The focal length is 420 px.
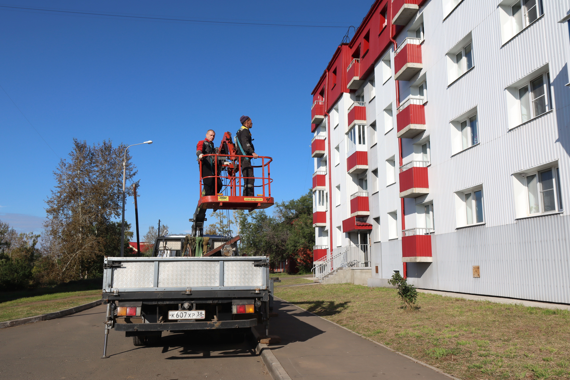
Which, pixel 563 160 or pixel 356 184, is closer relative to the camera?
pixel 563 160

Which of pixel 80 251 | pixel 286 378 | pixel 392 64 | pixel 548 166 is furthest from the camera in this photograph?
pixel 80 251

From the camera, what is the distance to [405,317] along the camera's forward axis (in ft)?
32.9

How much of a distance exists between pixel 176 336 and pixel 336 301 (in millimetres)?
7234

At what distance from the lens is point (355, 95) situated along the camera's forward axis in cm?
2731

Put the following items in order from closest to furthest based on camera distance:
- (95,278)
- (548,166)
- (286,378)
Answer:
(286,378) → (548,166) → (95,278)

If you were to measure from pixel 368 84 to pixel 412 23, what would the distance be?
21.0 ft

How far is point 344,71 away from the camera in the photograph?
1077 inches

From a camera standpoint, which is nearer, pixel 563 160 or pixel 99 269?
pixel 563 160

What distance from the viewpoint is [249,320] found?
256 inches

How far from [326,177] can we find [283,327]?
23123 mm

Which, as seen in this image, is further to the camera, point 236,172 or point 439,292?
point 439,292

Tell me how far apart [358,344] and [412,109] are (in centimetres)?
1220

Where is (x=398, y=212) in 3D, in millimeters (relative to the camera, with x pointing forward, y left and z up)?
(19703, -5321, -1044)

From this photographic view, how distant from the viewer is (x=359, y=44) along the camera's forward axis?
25625 millimetres

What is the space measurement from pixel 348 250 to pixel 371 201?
386cm

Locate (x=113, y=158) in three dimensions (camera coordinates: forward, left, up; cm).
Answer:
(3622, 1472, 275)

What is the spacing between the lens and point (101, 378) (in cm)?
564

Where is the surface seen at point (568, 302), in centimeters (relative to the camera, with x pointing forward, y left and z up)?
(995, -671, -266)

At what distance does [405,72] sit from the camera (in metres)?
18.0

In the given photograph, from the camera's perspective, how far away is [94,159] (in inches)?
1387

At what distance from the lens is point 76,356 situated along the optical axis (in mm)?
7102

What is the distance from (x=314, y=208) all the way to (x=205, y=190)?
24876 mm
